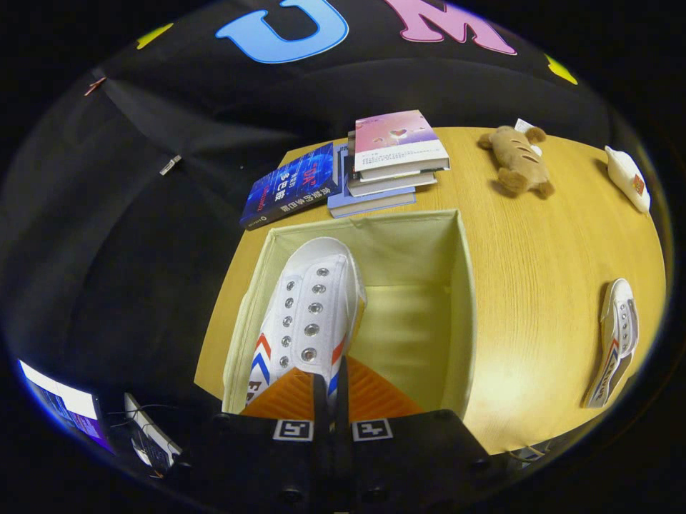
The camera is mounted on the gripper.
What's the camera depth reading for the dark blue book located at <291, 187>?
Options: 465 mm | 130 mm | 69 mm | 246 mm
-> 465 mm
How far is the point at <312, 103> from me, looking through this camera?
Options: 328 mm | 548 mm
-> 548 mm
Camera distance of the point at <308, 302>?
Options: 92 mm | 56 mm | 152 mm
-> 152 mm
Tell me the distance between the camera and the point at <171, 208>.
Options: 678 mm | 347 mm | 2586 mm | 1324 mm
-> 678 mm
Can you tell if the point at <290, 332> is closer to the camera than the point at <481, 200>?
Options: No | Yes
-> Yes
